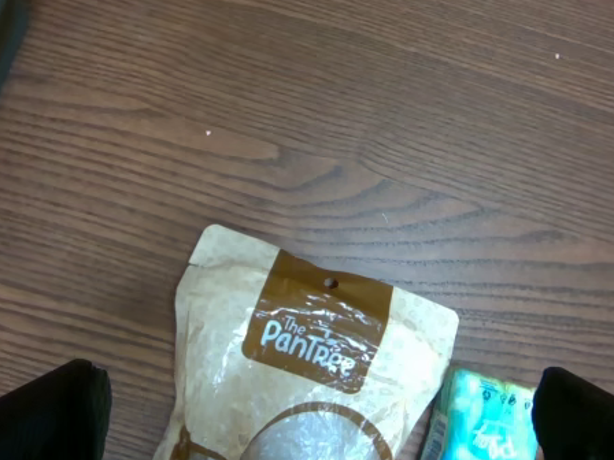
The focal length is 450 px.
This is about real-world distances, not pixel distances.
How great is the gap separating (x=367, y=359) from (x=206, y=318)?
0.285 feet

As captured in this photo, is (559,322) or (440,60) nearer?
(559,322)

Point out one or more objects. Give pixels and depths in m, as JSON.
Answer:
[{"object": "pouch", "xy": [304, 323], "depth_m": 0.231}]

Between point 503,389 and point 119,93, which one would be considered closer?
point 503,389

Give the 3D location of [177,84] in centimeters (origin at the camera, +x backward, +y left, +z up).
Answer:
(-27.5, 7.9, 9.0)

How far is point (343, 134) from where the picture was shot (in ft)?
0.910

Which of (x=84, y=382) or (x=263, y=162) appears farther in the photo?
(x=263, y=162)

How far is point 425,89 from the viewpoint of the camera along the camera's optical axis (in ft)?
0.940

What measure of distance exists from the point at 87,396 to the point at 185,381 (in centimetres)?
13.4

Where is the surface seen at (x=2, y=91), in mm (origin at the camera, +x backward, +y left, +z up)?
(-266, 180, 82)

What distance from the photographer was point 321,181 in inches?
10.69

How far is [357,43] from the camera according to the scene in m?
0.288

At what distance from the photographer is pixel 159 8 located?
0.282m

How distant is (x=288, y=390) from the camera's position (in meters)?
0.225

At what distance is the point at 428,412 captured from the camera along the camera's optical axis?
0.248m

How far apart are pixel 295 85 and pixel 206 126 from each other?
0.061 m

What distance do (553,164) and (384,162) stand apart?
11.3 cm

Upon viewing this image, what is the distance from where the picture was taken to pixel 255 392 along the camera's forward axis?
0.220 metres
